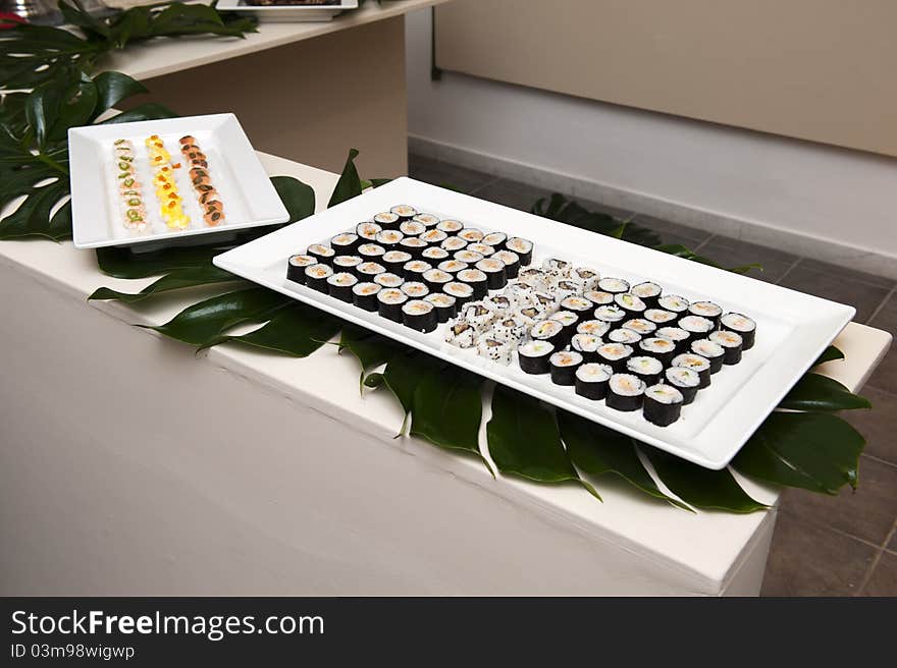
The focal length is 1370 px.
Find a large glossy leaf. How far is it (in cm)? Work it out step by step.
Pixel: (221, 316)
Endpoints: (140, 326), (288, 297)
Size in pixels = √((288 - 140)² + (326 - 297)²) = 151 px
Actual size ≈ 15.6 cm
Distance = focal length · actual size / size in pixels = 1370 · 15.6 / 151 = 141.5 cm
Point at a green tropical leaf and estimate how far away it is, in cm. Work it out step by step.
Pixel: (803, 452)
Endpoints: (735, 455), (861, 452)
Size in pixels = √((861 - 735)² + (455 - 452)²) = 126 px
Actual size ≈ 11.2 cm
Distance = focal length · actual size / size in pixels = 1370 · 11.2 / 126 = 121.8 cm
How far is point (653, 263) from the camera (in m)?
1.44
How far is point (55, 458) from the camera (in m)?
1.72
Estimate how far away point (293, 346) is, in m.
1.36
